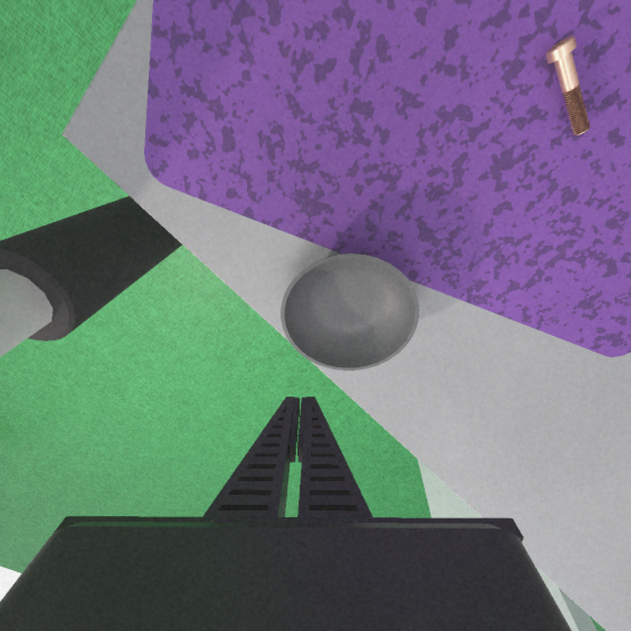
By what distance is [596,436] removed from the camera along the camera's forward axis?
33.1 centimetres

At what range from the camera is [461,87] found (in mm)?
179

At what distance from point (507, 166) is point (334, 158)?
113 mm

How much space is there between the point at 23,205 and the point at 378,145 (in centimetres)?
126.2

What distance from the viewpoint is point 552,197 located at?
20.8 centimetres

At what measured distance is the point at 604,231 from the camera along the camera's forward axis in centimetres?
21.7

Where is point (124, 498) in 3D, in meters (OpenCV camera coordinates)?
(-1.213, 1.163, 1.941)

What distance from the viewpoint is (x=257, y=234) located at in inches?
9.25

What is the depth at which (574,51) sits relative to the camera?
0.551 feet

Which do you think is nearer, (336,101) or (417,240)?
(336,101)

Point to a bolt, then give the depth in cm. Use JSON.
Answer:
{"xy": [569, 83], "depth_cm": 16.8}

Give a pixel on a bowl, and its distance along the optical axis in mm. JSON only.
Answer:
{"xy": [349, 311], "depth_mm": 260}

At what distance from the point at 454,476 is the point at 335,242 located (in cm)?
33.9

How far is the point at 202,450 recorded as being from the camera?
63.44 inches

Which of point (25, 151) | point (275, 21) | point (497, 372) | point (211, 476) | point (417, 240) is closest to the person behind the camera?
point (275, 21)

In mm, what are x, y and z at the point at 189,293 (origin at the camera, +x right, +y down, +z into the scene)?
(-454, -79, 1105)

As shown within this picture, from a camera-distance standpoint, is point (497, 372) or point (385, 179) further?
point (497, 372)

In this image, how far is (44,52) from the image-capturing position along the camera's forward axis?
75.9 cm

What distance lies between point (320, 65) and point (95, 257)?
0.830 ft
